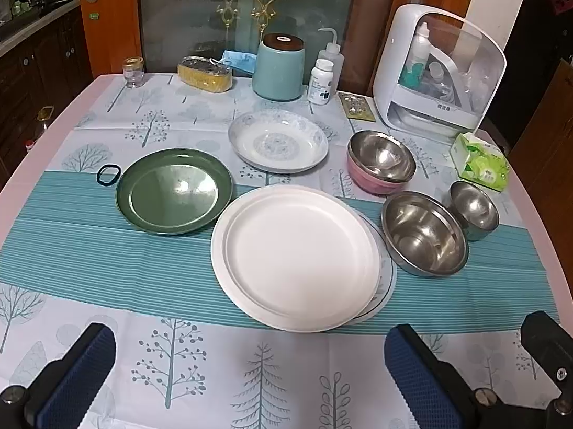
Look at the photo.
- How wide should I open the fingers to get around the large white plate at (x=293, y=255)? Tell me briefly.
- Close to 22.8 cm.
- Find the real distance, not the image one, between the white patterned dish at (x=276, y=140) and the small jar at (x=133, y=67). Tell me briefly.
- I'd say 39.1 cm.
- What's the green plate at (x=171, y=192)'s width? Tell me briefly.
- 17.4 cm, roughly.
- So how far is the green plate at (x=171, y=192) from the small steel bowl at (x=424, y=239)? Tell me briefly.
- Best guess: 40.0 cm.
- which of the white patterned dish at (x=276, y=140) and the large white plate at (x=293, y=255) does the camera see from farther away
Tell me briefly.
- The white patterned dish is further.
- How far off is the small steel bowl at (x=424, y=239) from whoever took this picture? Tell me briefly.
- It's about 45.4 cm away.
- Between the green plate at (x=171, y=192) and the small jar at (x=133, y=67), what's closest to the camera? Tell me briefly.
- It's the green plate.
